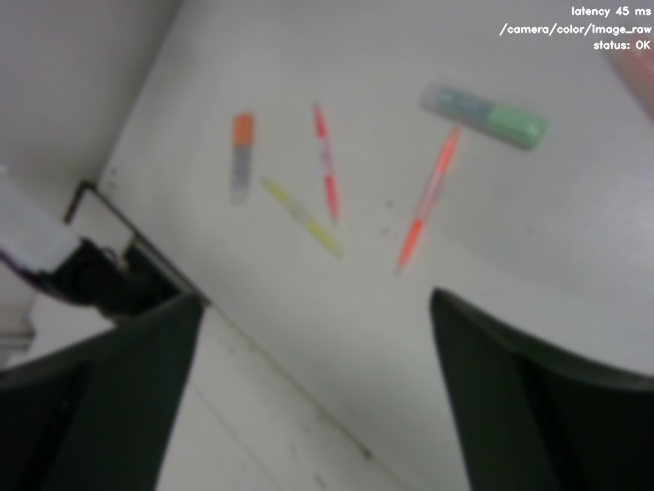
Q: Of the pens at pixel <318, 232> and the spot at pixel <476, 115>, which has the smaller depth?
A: spot at pixel <476, 115>
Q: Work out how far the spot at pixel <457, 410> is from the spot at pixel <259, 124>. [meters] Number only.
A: 0.463
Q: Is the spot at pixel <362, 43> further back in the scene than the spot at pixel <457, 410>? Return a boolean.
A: true
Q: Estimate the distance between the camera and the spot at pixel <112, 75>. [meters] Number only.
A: 0.676
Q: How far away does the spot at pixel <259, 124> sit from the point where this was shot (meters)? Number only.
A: 0.515
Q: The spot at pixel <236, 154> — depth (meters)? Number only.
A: 0.512
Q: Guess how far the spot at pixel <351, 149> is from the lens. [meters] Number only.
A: 0.434
